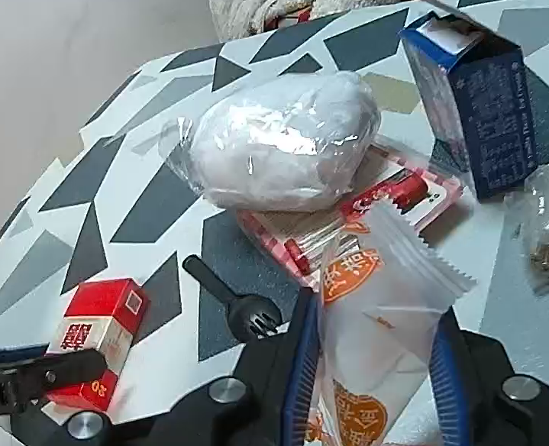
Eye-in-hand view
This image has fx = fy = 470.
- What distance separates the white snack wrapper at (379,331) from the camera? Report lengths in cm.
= 10.6
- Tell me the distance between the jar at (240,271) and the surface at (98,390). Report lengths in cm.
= jar not visible
